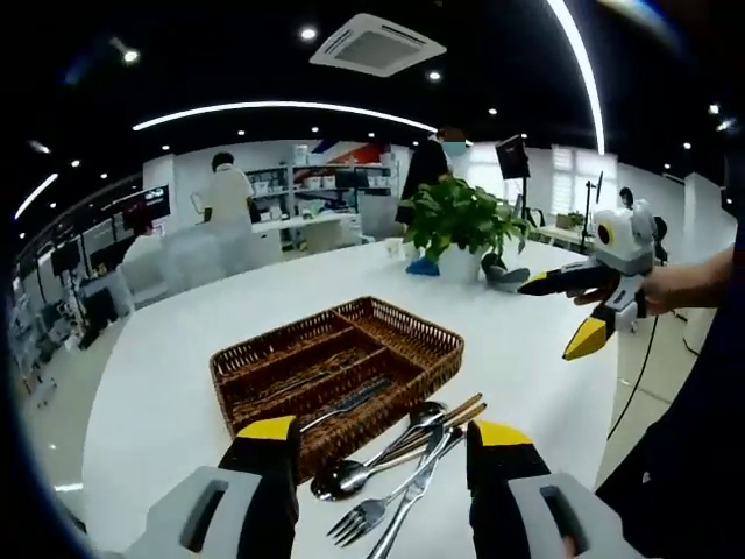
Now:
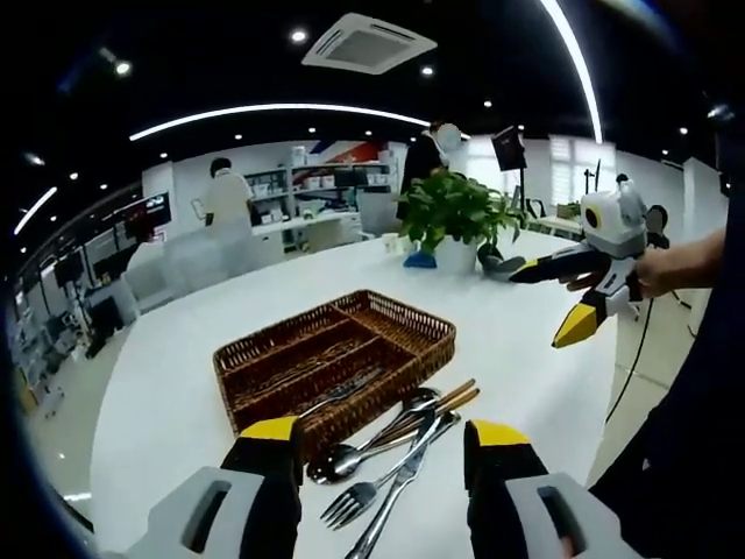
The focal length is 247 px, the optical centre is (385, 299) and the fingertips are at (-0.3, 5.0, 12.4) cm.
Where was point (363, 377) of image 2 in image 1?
[368, 389]
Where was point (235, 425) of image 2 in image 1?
[234, 434]
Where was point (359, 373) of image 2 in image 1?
[364, 384]
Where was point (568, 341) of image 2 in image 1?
[578, 354]
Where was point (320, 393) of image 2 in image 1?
[324, 404]
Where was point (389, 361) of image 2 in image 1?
[394, 373]
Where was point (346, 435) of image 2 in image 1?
[352, 450]
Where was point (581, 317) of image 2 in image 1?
[591, 331]
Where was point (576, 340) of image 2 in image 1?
[586, 353]
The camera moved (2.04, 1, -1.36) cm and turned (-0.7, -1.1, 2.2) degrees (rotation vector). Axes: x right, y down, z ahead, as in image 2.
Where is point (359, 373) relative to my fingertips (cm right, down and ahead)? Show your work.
In image 1: (364, 384)
Lens distortion: too large to triangulate
Depth ≈ 36.7 cm
Right of the camera ≈ -4.1 cm
Down from the camera ≈ 11.4 cm
Offset = (right, down, depth) − fingertips = (-4.1, 11.4, 36.7) − (-0.3, 5.0, 12.4) = (-3.8, 6.4, 24.3) cm
Between the fingers? no
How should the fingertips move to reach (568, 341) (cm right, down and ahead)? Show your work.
In image 1: (578, 354)
Lens distortion: too large to triangulate
Depth ≈ 16.4 cm
Right of the camera ≈ 15.5 cm
Down from the camera ≈ 3.6 cm
Offset = (right, down, depth) − fingertips = (15.5, 3.6, 16.4) − (-0.3, 5.0, 12.4) = (15.8, -1.4, 4.0) cm
Between the fingers? no
